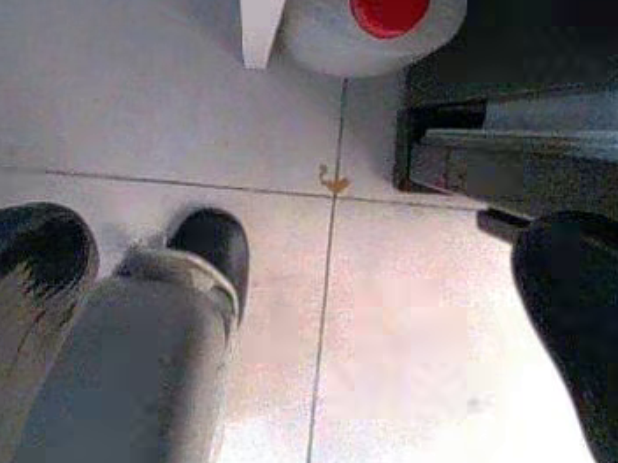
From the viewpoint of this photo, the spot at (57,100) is 587 mm away.
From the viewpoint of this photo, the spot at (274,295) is 632 mm away.
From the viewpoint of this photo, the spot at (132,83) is 588 mm away.
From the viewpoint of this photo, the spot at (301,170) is 613 mm away.
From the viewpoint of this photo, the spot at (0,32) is 573 mm away.
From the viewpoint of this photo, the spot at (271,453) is 659 mm away.
